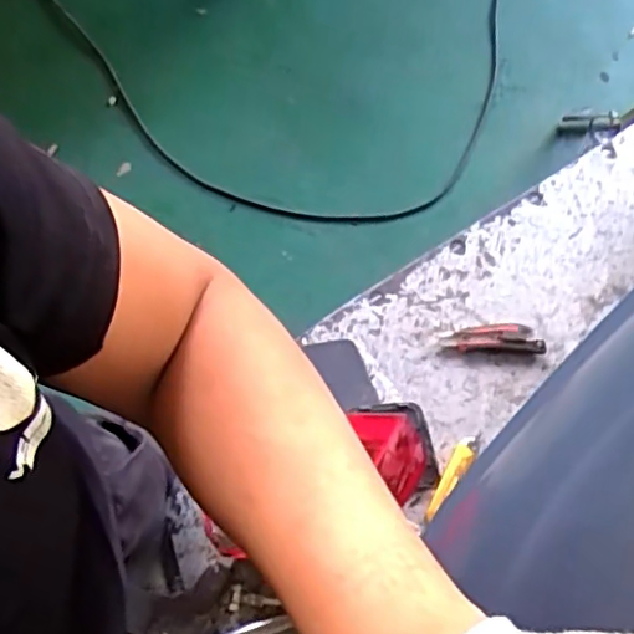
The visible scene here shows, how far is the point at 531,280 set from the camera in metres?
1.098

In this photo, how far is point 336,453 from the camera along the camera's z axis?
1.088ft

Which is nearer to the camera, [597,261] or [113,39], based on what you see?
[597,261]

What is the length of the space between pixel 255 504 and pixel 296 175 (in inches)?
55.05

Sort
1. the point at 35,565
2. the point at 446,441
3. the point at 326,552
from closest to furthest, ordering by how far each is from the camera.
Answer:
the point at 326,552 → the point at 35,565 → the point at 446,441

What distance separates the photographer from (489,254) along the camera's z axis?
1.101 meters

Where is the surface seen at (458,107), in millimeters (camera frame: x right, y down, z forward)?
(345, -512, 1781)

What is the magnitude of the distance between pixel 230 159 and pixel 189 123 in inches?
4.89

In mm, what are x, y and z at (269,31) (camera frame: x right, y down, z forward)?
(-113, -673, 1722)

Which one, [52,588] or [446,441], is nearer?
[52,588]

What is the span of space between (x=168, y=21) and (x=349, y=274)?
0.737 metres

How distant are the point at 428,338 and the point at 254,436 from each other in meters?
0.751

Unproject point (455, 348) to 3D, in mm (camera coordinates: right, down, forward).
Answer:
(202, 46, 1052)

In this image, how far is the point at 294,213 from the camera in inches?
64.85

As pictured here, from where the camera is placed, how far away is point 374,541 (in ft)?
0.955

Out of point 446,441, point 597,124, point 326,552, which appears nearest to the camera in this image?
point 326,552

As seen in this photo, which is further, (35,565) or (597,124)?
(597,124)

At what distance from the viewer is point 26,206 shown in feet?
0.966

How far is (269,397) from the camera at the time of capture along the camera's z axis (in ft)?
1.162

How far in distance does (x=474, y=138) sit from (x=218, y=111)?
0.621m

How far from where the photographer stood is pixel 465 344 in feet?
3.448

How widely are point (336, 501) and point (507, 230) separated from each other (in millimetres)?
876

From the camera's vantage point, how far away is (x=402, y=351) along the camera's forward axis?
1.053m
